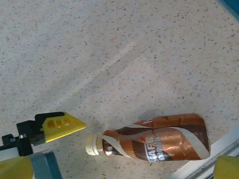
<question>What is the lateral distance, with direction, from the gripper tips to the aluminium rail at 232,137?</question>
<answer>16.2 cm right</answer>
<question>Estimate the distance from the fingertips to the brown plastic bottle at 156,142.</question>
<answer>13.6 cm</answer>
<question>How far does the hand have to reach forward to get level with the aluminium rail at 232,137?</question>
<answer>14.5 cm</answer>
